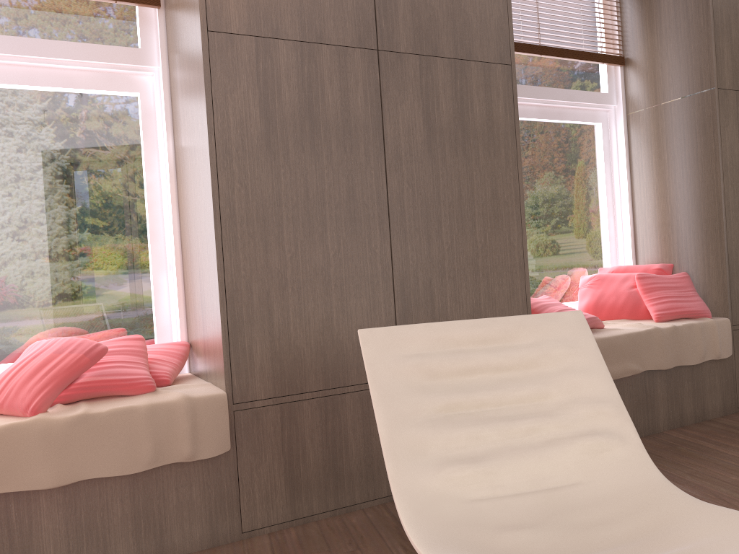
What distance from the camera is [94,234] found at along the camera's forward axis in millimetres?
2729

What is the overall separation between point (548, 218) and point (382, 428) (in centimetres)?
265

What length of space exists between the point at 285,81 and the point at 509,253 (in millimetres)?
1216

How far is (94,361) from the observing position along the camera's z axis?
2.22 m

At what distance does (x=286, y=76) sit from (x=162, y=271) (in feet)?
3.44

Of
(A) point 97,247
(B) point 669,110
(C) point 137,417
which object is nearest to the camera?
(C) point 137,417

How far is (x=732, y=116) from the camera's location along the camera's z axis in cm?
359

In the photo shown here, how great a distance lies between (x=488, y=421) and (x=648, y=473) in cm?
41

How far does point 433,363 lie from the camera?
1.74 metres

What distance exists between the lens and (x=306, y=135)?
241 cm

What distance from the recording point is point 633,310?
3.61 m

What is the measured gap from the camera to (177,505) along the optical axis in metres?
2.16

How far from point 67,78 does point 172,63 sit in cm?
44

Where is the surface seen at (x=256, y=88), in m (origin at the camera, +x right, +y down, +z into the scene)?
(-0.41, -0.69, 2.32)

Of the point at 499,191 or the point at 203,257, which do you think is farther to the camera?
the point at 499,191

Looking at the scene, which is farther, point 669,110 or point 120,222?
point 669,110

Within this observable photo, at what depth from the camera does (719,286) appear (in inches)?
141

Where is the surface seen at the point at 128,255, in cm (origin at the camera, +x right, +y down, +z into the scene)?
(-105, -9, 279)

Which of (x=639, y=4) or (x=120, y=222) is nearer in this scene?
(x=120, y=222)

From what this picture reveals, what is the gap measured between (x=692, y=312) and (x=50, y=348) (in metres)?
3.14

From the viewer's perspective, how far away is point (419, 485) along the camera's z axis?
1.53 m

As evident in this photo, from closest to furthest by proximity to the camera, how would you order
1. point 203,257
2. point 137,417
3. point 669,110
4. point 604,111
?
point 137,417 → point 203,257 → point 669,110 → point 604,111

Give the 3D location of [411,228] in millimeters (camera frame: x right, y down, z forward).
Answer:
(172, -199, 2612)
